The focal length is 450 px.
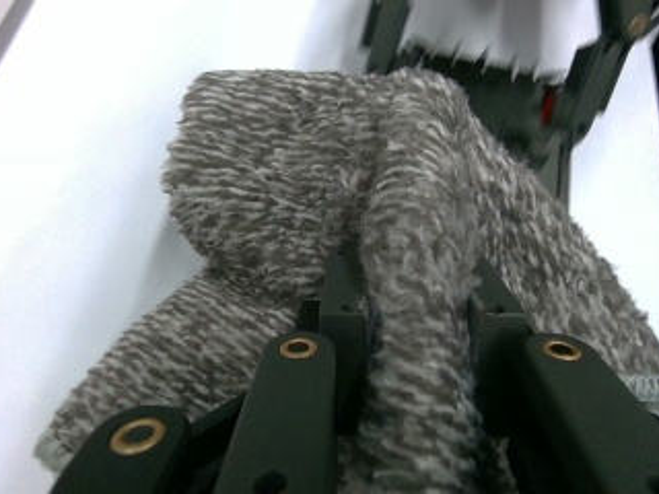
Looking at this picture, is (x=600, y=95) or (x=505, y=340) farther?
(x=600, y=95)

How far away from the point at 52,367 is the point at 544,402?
0.143 m

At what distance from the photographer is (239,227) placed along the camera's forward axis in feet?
0.332

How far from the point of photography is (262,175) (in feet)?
0.331

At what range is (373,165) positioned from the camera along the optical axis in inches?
3.53

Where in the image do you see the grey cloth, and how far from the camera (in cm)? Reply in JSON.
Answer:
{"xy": [379, 225], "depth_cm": 8.0}

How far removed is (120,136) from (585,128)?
0.173 m

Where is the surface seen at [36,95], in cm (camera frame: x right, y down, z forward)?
(-11.3, -5.9, 18.1)

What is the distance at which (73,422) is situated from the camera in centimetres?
8.9

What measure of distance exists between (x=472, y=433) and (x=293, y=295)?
0.156 feet

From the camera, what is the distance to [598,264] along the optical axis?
0.088 meters

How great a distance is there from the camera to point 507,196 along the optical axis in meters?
0.091

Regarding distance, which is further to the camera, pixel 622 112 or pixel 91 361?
pixel 622 112

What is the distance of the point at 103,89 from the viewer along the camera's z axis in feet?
0.605

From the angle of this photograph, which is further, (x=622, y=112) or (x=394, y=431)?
(x=622, y=112)

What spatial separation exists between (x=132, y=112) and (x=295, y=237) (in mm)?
119

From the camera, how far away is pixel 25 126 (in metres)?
0.176

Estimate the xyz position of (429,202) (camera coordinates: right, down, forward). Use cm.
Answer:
(1.8, -0.8, 7.9)
